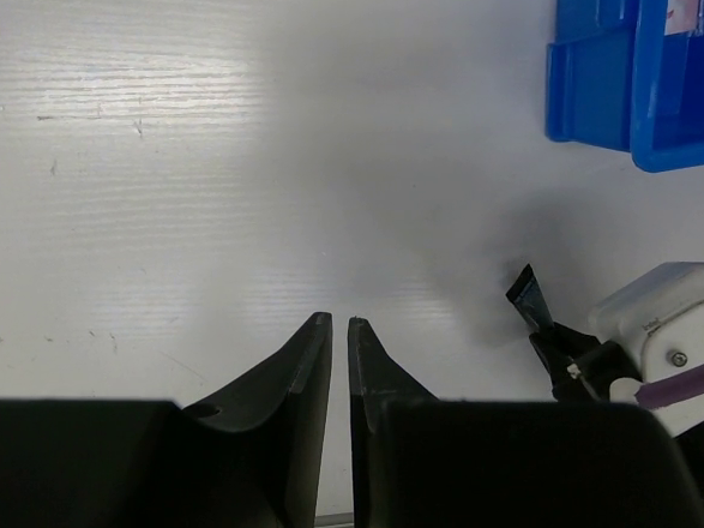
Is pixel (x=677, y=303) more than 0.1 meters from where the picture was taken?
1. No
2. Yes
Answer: 2. Yes
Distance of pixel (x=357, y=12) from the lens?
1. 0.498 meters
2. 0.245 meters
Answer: 2. 0.245 meters
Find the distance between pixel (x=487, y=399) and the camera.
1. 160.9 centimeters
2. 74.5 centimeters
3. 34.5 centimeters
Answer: 3. 34.5 centimeters
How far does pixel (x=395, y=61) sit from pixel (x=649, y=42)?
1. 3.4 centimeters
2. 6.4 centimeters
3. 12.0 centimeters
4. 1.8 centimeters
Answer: 3. 12.0 centimeters
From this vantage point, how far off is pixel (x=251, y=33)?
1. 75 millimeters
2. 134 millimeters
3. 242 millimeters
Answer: 3. 242 millimeters
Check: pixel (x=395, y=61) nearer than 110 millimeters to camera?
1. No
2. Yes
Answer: 1. No
